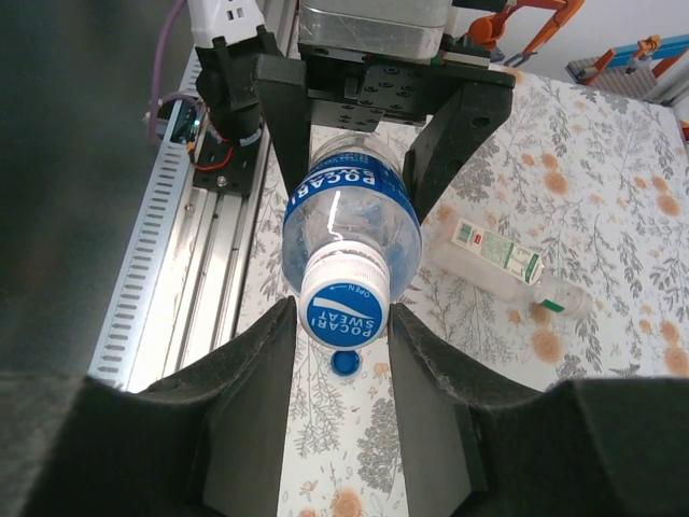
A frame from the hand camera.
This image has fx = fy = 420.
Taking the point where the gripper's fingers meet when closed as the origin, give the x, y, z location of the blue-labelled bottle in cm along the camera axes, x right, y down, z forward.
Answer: (0.4, -2.8, 0.7)
